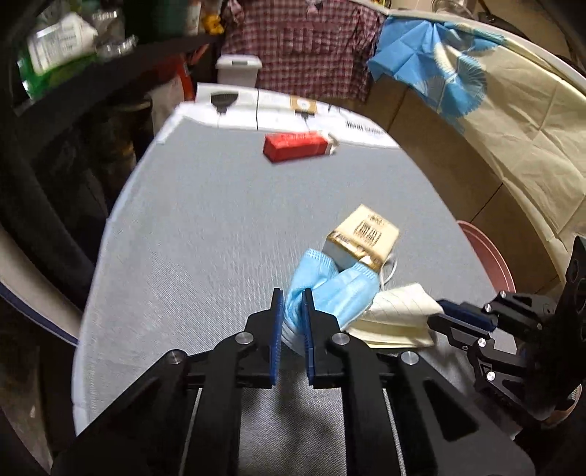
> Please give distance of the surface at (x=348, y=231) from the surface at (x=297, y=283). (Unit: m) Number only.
0.078
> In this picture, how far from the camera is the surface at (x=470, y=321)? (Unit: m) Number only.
0.122
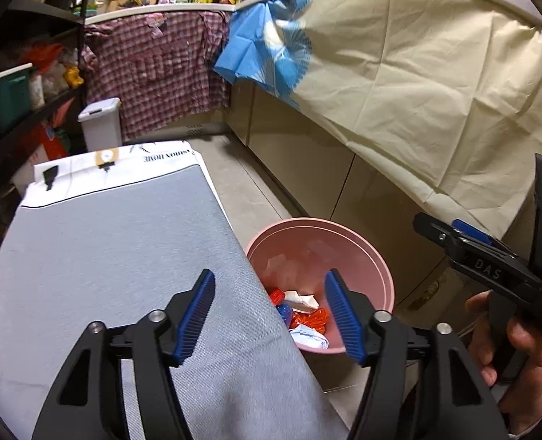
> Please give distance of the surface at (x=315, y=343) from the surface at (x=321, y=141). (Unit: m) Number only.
0.494
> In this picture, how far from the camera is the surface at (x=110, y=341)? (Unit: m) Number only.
0.060
